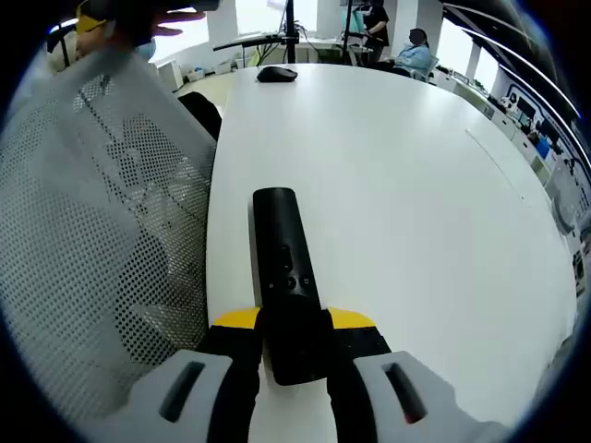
Query: What does the black remote control at pixel (296, 327) measure across? Report lengths in m. A rough figure will do. Number only.
Result: 0.04
